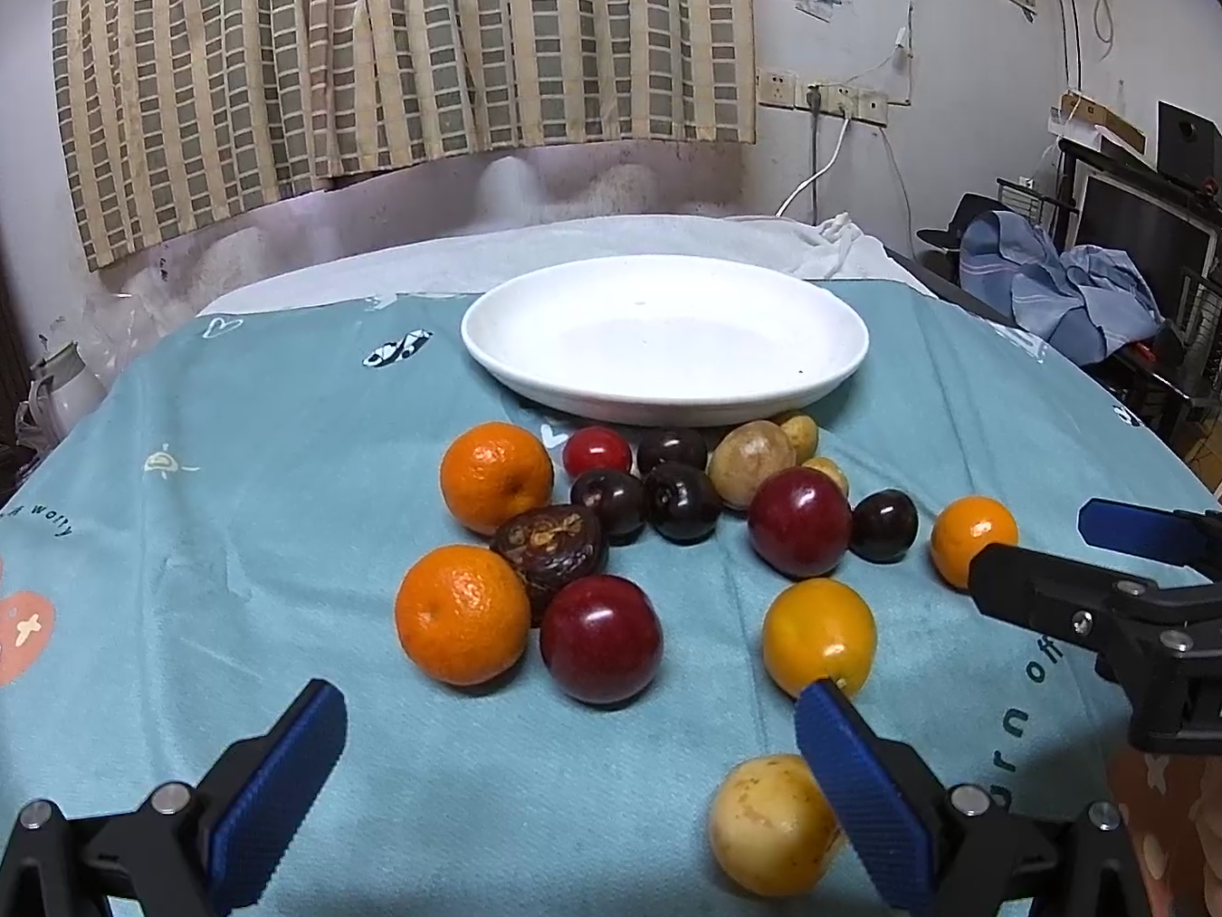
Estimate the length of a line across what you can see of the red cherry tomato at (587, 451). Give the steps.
Physical span: about 2.9 cm
Endpoints: (562, 455), (629, 446)
Apparent span = sqrt((629 - 562)^2 + (455 - 446)^2) = 68 px
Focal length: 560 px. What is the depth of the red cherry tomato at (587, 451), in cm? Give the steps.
Distance from the camera = focal length * physical span / apparent span = 560 * 2.9 / 68 = 23.9 cm
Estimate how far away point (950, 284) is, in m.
0.488
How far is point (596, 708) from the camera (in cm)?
17.0
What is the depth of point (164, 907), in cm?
4.0
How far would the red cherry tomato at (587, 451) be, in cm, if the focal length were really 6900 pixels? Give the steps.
Distance from the camera = focal length * physical span / apparent span = 6900 * 2.9 / 68 = 294.3 cm
